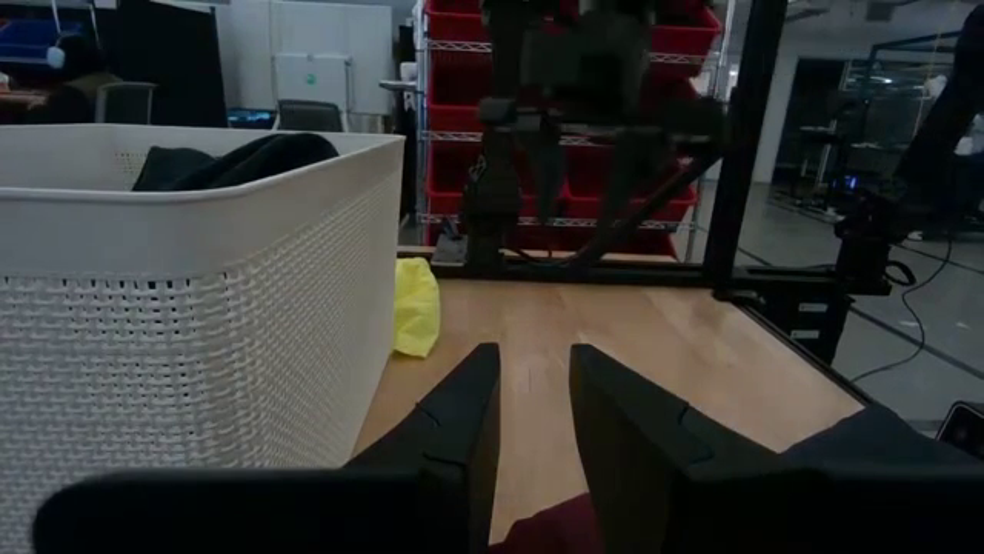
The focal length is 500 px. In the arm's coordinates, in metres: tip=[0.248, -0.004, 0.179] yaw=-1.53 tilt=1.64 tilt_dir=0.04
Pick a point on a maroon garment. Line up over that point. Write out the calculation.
Maroon garment: at (558, 531)
Spot straight below the gripper: below the image
Error right in the image: about 0.037 m
Error up in the image: about 0.148 m
Image right, in the arm's axes = (cos(yaw), sin(yaw)) = (cos(-1.53), sin(-1.53)) = (0.041, -0.999)
Image up, in the arm's axes = (-sin(yaw), cos(yaw)) = (0.999, 0.041)
Move = error right * image right + error up * image up = 0.037 * (0.041, -0.999) + 0.148 * (0.999, 0.041) = (0.149, -0.031) m
New position = tip + move = (0.248, -0.004) + (0.149, -0.031) = (0.397, -0.035) m
Length of the move = sqrt(0.149^2 + (-0.031)^2) = 0.152 m
Lined up already (within 0.02 m)? 0.152 >= 0.02, so no
